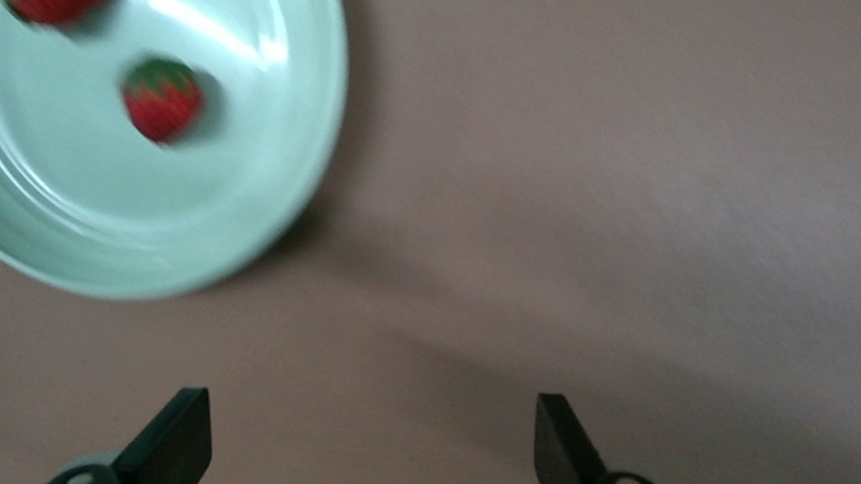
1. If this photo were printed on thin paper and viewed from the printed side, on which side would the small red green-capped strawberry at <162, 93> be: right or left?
left
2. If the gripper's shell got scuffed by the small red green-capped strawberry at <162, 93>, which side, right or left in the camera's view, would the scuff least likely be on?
right
